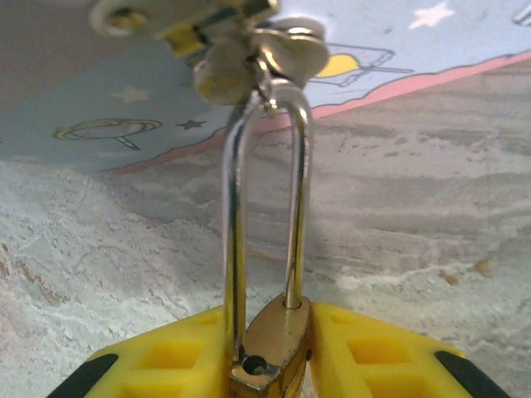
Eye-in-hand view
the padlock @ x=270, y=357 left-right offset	0.1 cm to the left.
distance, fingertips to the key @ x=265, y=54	7.2 cm.
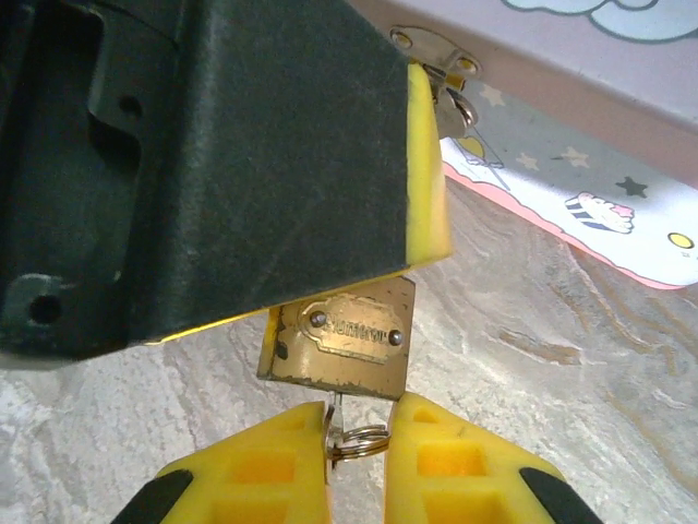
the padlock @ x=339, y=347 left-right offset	0.3 cm to the left.
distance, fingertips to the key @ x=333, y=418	1.1 cm.
